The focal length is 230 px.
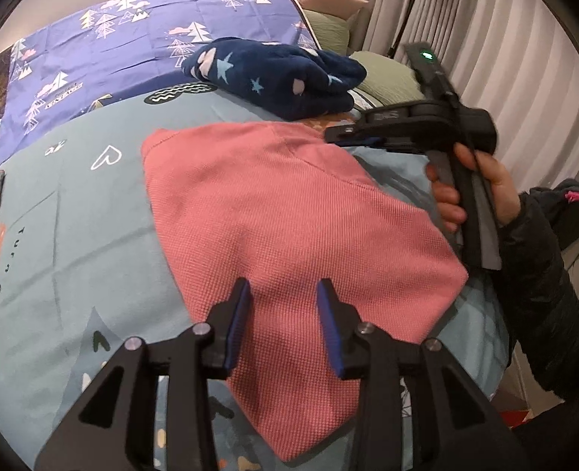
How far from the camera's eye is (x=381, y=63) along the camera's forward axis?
0.861 meters

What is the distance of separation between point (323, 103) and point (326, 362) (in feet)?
1.118

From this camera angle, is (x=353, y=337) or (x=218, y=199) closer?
(x=353, y=337)

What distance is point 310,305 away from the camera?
120 millimetres

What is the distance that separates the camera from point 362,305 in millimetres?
127

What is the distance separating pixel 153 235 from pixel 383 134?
0.199 meters

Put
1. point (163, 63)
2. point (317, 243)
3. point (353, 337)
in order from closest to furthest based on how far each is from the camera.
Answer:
point (353, 337)
point (317, 243)
point (163, 63)

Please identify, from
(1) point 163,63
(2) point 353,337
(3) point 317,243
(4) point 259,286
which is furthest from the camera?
(1) point 163,63

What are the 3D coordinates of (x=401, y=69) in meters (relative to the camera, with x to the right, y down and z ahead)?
(0.545, -0.783, 0.792)

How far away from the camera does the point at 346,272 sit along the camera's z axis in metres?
0.135

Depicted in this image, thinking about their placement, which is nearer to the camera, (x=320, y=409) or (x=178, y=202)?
(x=320, y=409)

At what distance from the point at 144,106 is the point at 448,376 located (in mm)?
450

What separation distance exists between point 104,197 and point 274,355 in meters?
0.196

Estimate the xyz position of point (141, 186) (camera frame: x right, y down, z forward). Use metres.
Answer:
(-0.135, -0.044, 0.177)

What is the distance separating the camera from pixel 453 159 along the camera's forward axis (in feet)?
0.480

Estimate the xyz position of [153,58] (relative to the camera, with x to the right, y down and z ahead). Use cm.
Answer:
(-43.6, -56.9, 48.0)

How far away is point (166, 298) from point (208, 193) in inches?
3.01

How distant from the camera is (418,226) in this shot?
160mm

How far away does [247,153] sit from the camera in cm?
18.5

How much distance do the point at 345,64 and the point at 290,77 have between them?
131 mm

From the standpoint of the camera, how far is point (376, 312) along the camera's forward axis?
4.94 inches

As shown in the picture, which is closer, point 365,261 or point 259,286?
point 259,286

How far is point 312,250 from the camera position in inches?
5.39
